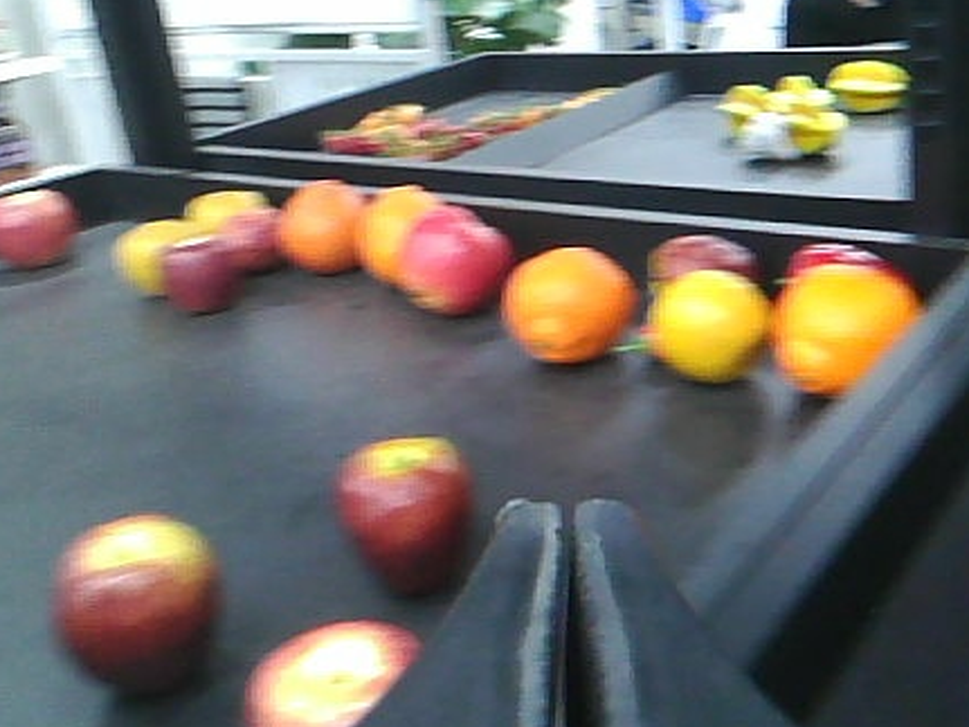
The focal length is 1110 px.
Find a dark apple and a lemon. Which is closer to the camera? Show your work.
Dark apple: at (401, 489), depth ≈ 56.7 cm
Lemon: at (707, 313), depth ≈ 77.1 cm
Depths: 56.7 < 77.1
Closer: dark apple
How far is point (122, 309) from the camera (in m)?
1.103
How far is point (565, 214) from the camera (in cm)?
103.5
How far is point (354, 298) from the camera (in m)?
1.067
